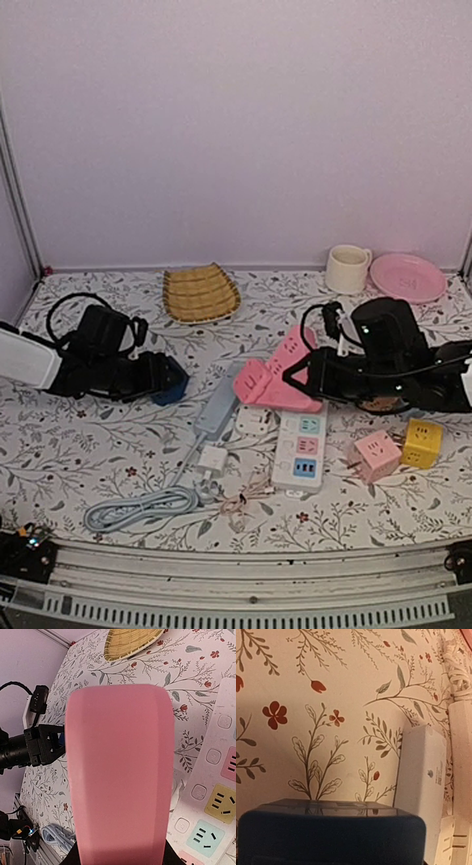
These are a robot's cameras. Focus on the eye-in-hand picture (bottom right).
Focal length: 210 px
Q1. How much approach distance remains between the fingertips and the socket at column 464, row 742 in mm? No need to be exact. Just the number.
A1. 144

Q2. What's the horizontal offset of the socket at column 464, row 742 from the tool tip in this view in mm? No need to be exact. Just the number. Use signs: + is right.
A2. 172

